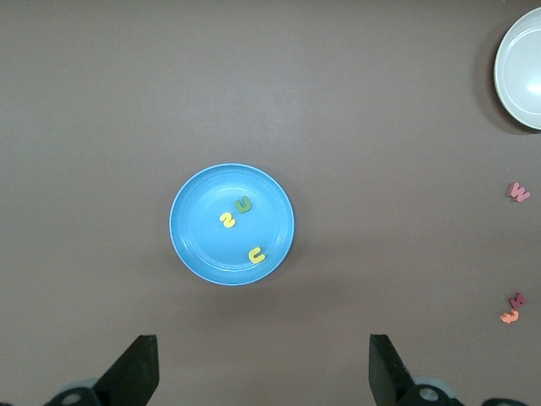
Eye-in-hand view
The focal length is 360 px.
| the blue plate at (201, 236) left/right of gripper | Left. |
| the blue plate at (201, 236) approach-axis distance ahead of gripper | 42.2 cm. |
